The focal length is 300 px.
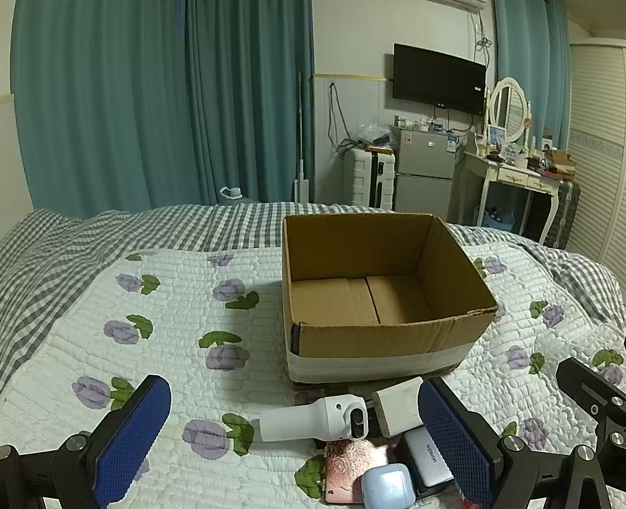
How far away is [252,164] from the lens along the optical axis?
2235mm

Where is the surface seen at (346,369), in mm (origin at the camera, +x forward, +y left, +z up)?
(272, -33, -108)

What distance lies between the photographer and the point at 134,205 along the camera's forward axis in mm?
1358

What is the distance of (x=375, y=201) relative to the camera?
74.08 inches

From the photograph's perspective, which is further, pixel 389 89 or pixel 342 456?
pixel 389 89

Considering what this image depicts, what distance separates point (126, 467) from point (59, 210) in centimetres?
125.7

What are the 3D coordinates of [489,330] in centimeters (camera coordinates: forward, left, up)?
(36.6, -25.1, -9.9)

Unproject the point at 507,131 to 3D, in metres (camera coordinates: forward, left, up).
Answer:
(1.853, -1.502, 1.002)

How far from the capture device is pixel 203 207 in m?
0.665

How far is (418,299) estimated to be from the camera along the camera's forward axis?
1.377ft

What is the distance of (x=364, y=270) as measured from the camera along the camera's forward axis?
44.5 cm

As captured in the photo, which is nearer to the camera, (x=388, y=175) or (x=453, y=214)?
(x=388, y=175)

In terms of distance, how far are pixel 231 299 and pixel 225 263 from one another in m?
0.080

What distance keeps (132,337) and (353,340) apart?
260 mm

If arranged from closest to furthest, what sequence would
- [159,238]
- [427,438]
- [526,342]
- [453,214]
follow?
[427,438] → [526,342] → [159,238] → [453,214]

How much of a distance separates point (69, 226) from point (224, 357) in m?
0.691

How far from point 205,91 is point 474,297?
2.306 meters

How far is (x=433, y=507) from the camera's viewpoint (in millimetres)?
175

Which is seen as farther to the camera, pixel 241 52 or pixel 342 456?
pixel 241 52

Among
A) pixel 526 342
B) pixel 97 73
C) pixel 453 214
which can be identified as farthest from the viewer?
pixel 453 214

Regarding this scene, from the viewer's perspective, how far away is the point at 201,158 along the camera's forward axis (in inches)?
84.47

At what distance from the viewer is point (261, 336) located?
35.7cm

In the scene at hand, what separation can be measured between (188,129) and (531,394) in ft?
7.836
